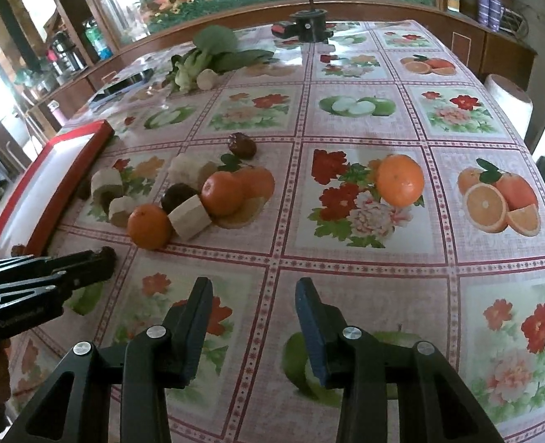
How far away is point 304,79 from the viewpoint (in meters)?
0.30

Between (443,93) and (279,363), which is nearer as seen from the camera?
(279,363)

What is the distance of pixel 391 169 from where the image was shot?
0.16 m

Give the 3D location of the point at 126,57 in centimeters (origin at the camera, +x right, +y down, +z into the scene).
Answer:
(-83.0, -97.0, 108.1)

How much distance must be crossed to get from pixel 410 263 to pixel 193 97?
0.34 m

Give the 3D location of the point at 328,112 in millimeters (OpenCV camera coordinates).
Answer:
(60, -113, 247)

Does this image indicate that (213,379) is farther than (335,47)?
No

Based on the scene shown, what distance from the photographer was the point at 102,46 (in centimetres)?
98.3

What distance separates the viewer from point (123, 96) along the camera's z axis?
0.42 metres

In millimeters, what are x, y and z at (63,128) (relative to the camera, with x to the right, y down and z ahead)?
(-478, -216, 412)

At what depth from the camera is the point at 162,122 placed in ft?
0.98

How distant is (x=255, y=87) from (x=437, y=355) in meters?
0.34

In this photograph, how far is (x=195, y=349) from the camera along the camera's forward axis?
7.7 cm

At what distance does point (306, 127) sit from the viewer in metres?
0.24

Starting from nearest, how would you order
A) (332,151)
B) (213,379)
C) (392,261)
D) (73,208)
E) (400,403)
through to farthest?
(400,403) → (213,379) → (392,261) → (332,151) → (73,208)

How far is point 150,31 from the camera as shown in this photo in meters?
0.99

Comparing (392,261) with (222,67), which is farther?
(222,67)

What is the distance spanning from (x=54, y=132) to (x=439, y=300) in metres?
2.46

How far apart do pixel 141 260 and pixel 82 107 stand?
0.55m

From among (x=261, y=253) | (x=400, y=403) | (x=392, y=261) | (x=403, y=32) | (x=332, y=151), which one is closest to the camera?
(x=400, y=403)

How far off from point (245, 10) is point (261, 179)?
116.3 centimetres

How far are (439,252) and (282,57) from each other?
36.9cm

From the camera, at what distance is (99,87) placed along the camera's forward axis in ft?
3.70
